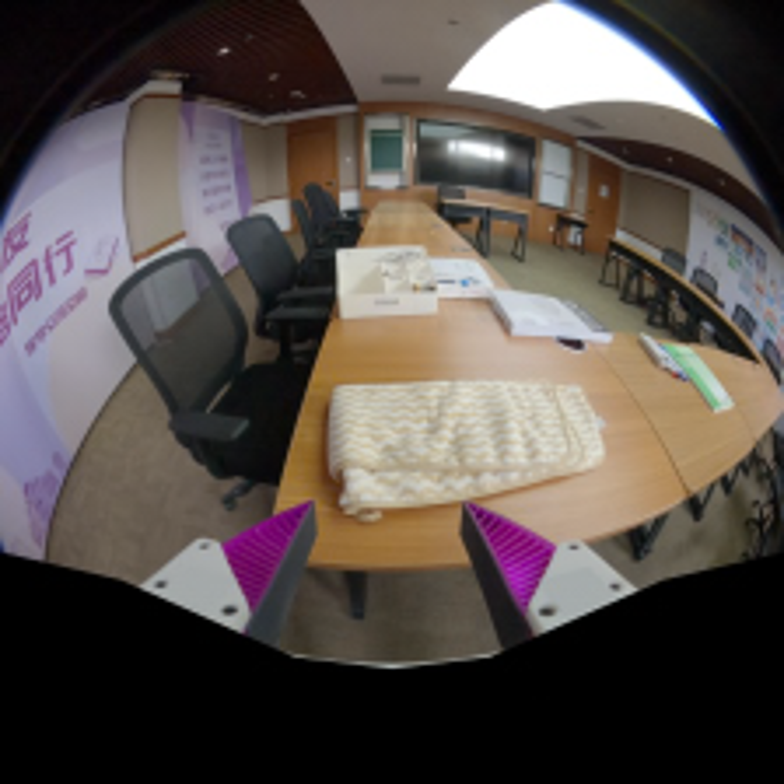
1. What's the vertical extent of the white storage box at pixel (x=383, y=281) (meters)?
I'd say 0.104 meters.
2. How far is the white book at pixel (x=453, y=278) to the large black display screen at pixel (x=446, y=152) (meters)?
Estimated: 5.193 meters.
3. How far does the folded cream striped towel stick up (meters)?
Its top is 0.036 meters up.
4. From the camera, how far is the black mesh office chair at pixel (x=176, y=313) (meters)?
The camera is 0.710 meters from the black mesh office chair at pixel (x=176, y=313).
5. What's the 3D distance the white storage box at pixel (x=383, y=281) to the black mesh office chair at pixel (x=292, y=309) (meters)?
0.478 meters or so.
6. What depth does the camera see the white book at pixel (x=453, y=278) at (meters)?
It's about 0.760 meters away.
